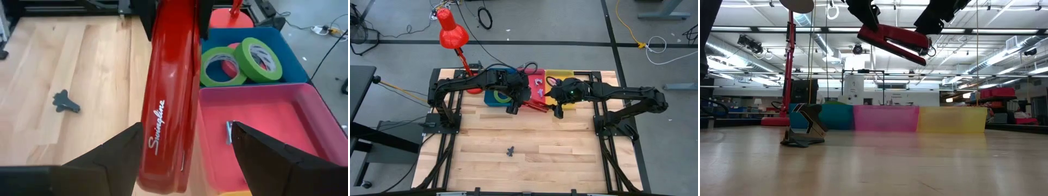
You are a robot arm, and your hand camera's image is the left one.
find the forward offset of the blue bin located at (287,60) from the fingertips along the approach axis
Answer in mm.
335
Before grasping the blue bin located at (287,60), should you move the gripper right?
yes
